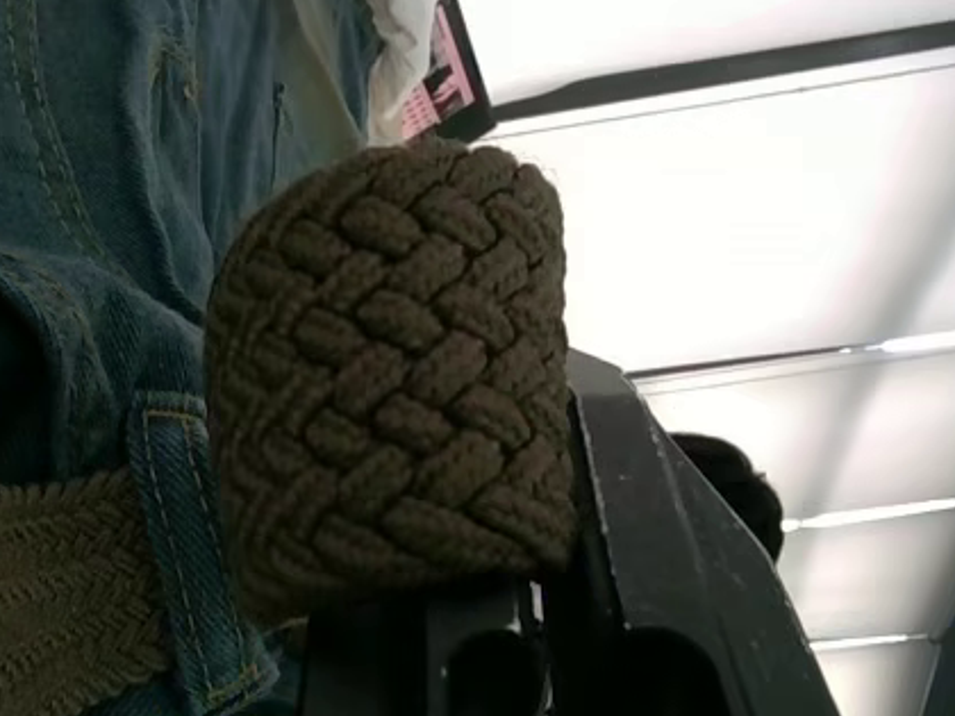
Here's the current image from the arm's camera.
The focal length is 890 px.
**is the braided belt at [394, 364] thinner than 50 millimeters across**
Yes.

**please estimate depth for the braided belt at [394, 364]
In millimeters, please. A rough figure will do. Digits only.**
66

